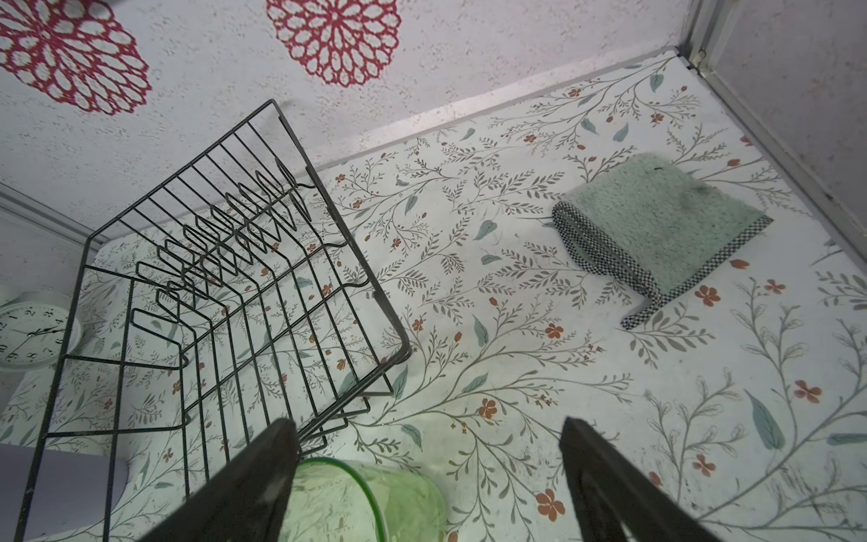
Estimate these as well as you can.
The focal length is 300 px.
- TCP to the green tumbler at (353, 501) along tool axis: 0.02m.
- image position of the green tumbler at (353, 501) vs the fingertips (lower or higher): Lower.
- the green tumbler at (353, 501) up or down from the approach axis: Down.
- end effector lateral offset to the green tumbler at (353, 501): Left 0.04m.
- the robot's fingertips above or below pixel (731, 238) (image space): Below.
